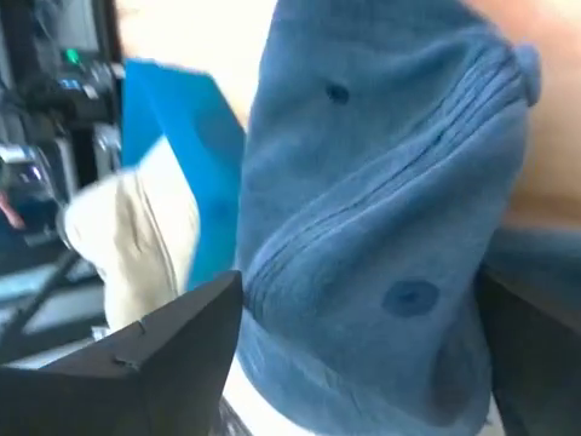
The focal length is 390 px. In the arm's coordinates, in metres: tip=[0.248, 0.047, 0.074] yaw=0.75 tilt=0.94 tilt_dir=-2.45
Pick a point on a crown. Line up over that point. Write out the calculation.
Crown: at (378, 206)
Going straight down, the gripper lands at: (363, 288)
Error right in the image ≈ 0.003 m
Error up in the image ≈ 0.023 m
Image right, in the arm's axes = (cos(yaw), sin(yaw)) = (cos(0.75), sin(0.75)) = (0.732, 0.682)
Image up, in the arm's axes = (-sin(yaw), cos(yaw)) = (-0.682, 0.732)
Move = error right × image right + error up × image up = 0.003 × (0.732, 0.682) + 0.023 × (-0.682, 0.732) = (-0.013, 0.019) m
Target = tip + move = (0.248, 0.047) + (-0.013, 0.019) = (0.235, 0.066) m
Length of the move = √((-0.013)² + 0.019²) = 0.023 m
Lined up already (within 0.02 m)? 0.023 ≥ 0.02, so no
